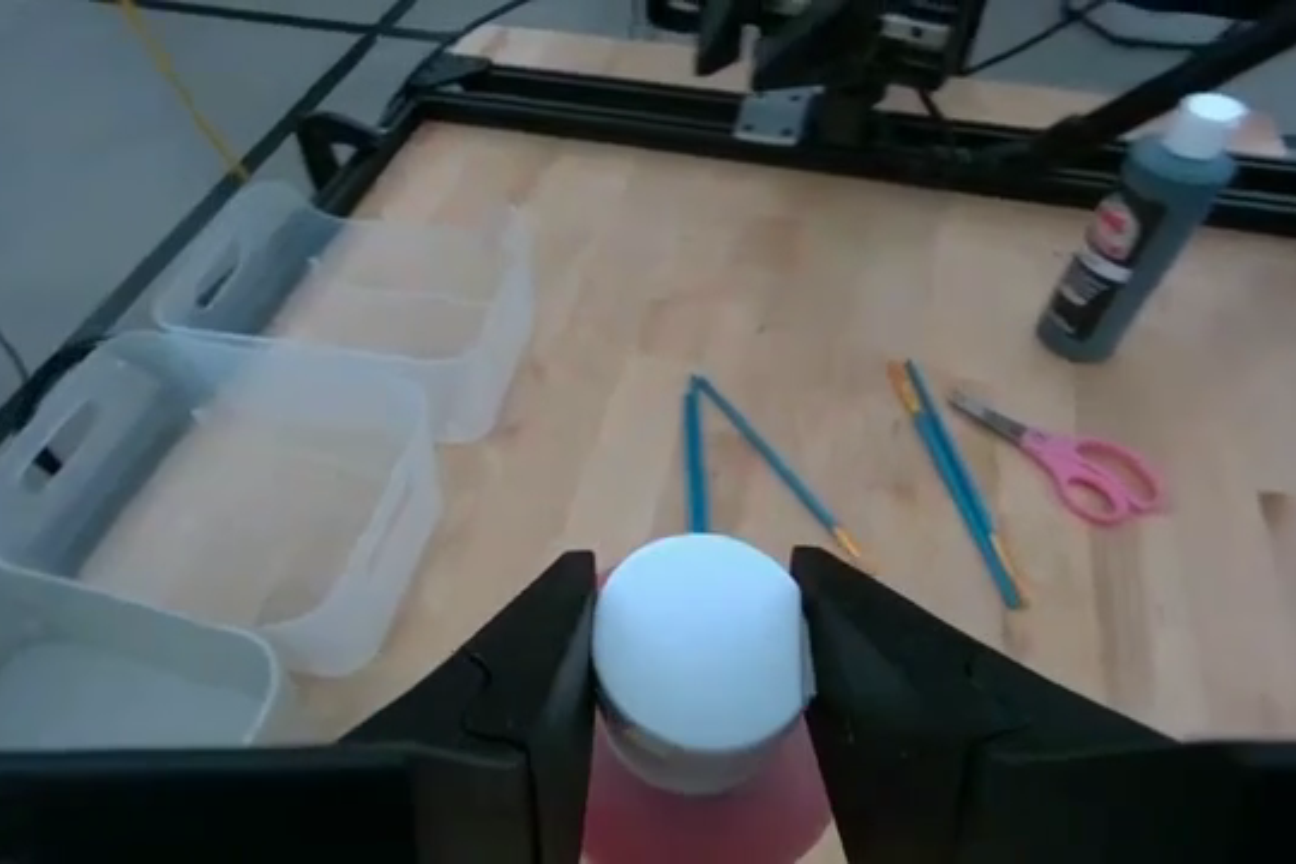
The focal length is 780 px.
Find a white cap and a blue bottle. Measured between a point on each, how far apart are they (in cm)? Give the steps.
White cap: pixel (1208, 121), depth ≈ 39.0 cm
Blue bottle: pixel (1179, 166), depth ≈ 40.4 cm
Offset in the image plane ≈ 1.9 cm
Depth offset = 40.4 − 39.0 = 1.4 cm
Total distance = √(offset in the image plane² + depth offset²) = √(1.9² + 1.4²) = 2.4 cm
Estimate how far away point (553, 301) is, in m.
0.550
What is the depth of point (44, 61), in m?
2.583
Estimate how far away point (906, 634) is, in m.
0.076
